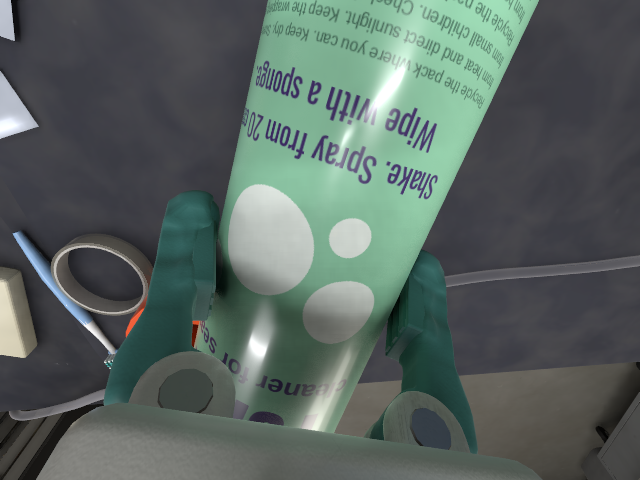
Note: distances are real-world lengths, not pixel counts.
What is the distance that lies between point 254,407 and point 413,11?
108 mm

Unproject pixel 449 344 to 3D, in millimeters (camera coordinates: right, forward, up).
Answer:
(37, 93, -30)

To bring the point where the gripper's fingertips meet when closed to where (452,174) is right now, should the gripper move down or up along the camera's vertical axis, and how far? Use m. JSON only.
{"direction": "up", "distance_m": 0.019}

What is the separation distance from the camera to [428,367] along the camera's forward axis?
8.4 centimetres

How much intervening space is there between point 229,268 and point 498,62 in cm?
8.3

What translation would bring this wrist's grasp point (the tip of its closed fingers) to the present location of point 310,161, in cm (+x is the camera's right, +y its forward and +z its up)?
(0.1, -5.1, 1.9)

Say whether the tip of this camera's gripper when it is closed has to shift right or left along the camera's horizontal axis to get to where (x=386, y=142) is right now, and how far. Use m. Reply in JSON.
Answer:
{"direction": "right", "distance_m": 0.018}

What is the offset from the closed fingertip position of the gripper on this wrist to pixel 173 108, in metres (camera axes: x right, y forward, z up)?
(-0.105, 0.117, 0.099)

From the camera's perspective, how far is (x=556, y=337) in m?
0.374

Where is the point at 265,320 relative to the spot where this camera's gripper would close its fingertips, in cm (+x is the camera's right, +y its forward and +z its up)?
(-1.1, -3.5, -2.0)

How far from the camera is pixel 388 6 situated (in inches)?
2.37

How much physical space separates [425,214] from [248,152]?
4.8cm

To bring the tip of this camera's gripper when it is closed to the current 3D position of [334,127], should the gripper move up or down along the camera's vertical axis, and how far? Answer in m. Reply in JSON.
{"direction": "up", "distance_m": 0.026}

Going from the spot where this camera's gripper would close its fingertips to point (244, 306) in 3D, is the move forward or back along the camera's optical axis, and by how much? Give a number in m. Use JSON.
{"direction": "back", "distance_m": 0.033}

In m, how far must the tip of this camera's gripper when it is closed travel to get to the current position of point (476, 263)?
0.252

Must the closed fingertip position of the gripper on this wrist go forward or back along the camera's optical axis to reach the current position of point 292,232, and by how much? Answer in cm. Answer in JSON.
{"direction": "back", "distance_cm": 4.5}

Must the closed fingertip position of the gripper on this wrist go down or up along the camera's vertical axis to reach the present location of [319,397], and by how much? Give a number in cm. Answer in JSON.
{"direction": "down", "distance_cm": 4.7}

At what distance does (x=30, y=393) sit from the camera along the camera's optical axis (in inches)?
15.83

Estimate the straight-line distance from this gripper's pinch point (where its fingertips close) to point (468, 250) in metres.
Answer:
0.237

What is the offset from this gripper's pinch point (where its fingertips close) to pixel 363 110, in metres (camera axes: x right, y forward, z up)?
(0.012, -0.056, 0.029)
